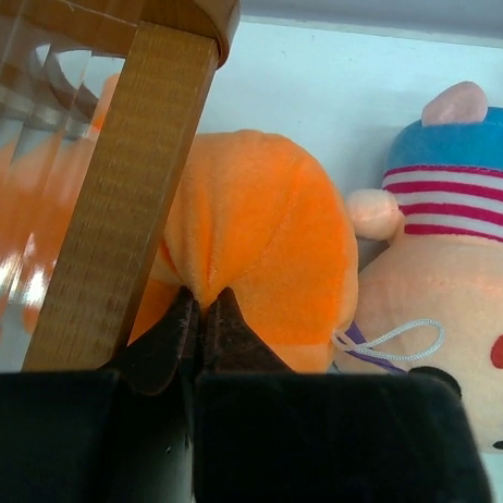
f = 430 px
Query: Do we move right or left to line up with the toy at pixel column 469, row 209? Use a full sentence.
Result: Measured against the claw, the toy at pixel column 469, row 209 lies right.
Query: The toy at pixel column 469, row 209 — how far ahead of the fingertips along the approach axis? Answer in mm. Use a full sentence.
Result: Only counting the approach direction, the toy at pixel column 469, row 209 is forward of the fingertip plane by 50 mm.
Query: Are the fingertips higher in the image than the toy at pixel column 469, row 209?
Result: No.
